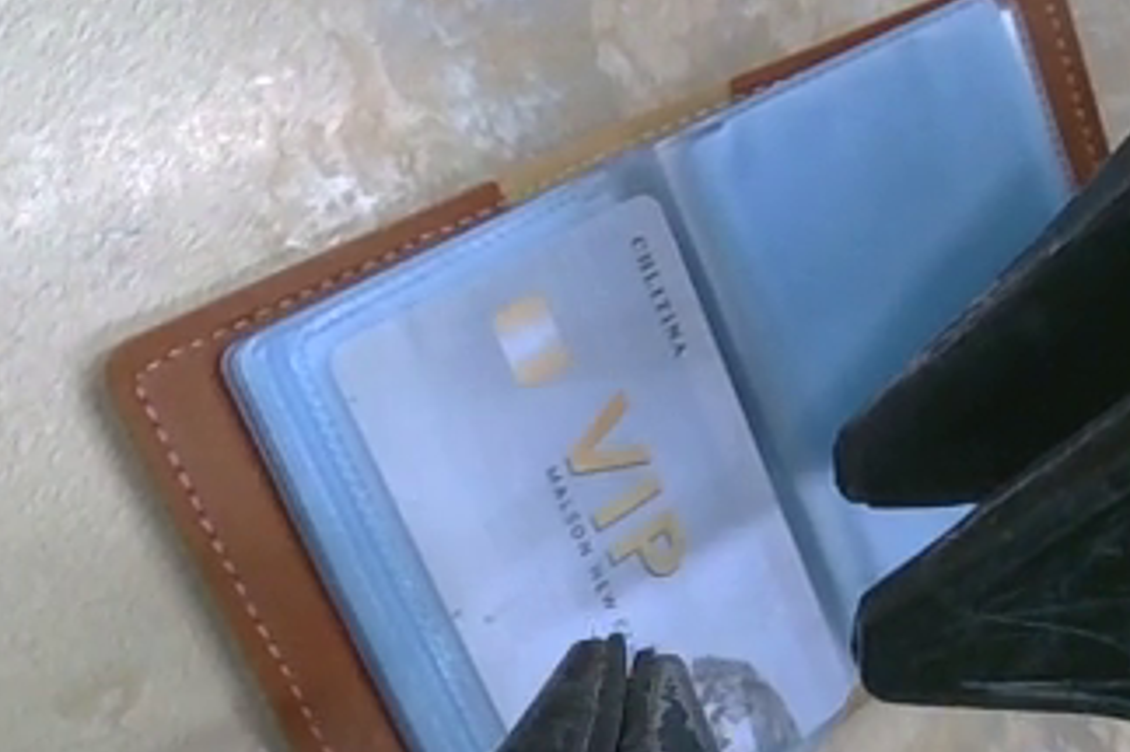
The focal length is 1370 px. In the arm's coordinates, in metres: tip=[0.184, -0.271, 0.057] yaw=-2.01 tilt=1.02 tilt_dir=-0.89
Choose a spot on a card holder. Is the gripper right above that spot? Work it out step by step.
Card holder: pixel (215, 480)
Where the gripper would land: (485, 653)
Offset right in the picture ≈ -0.033 m
Offset up in the picture ≈ 0.022 m
Picture right, in the arm's axes = (cos(yaw), sin(yaw)) = (cos(-2.01), sin(-2.01)) = (-0.425, -0.905)
Picture up, in the arm's axes = (-sin(yaw), cos(yaw)) = (0.905, -0.425)
Move = offset right · picture right + offset up · picture up = -0.033 · (-0.425, -0.905) + 0.022 · (0.905, -0.425) = (0.034, 0.021) m
New position = tip + move = (0.184, -0.271) + (0.034, 0.021) = (0.218, -0.250) m
Distance to move = √(0.034² + 0.021²) = 0.040 m
Lined up (within 0.02 m)? 0.040 ≥ 0.02, so no
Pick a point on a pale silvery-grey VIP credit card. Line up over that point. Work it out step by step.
Pale silvery-grey VIP credit card: pixel (551, 417)
Where the gripper would land: (485, 653)
Offset right in the picture ≈ 0.010 m
Offset up in the picture ≈ 0.031 m
Picture right, in the arm's axes = (cos(yaw), sin(yaw)) = (cos(-2.01), sin(-2.01)) = (-0.425, -0.905)
Picture up, in the arm's axes = (-sin(yaw), cos(yaw)) = (0.905, -0.425)
Move = offset right · picture right + offset up · picture up = 0.010 · (-0.425, -0.905) + 0.031 · (0.905, -0.425) = (0.024, -0.022) m
New position = tip + move = (0.184, -0.271) + (0.024, -0.022) = (0.208, -0.293) m
Distance to move = √(0.024² + (-0.022)²) = 0.033 m
Lined up already (within 0.02 m)? 0.033 ≥ 0.02, so no
